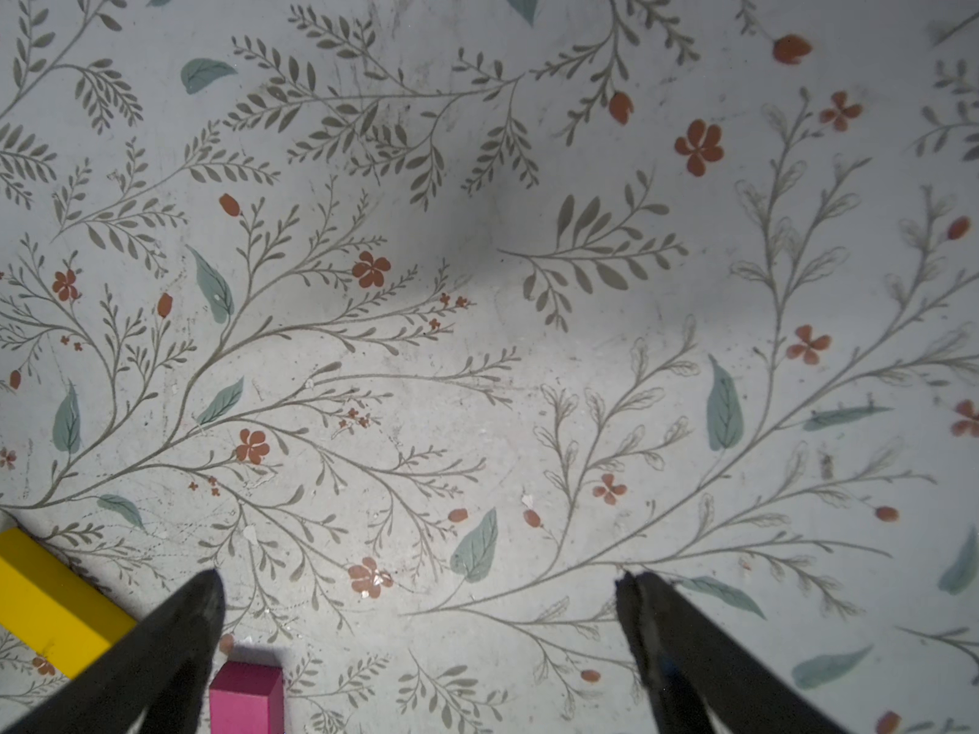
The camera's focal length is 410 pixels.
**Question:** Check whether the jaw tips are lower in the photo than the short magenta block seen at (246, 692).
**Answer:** Nope.

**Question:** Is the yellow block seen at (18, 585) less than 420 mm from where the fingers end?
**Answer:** yep

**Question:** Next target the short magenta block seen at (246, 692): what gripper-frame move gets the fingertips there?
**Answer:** The fingertips need to go 82 mm left, 116 mm down and 38 mm forward.

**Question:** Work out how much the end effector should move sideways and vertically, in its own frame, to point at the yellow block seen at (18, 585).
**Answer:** In the end effector's frame, pointing the fingers straight at the yellow block seen at (18, 585) calls for a shift of 187 mm left and 80 mm down.

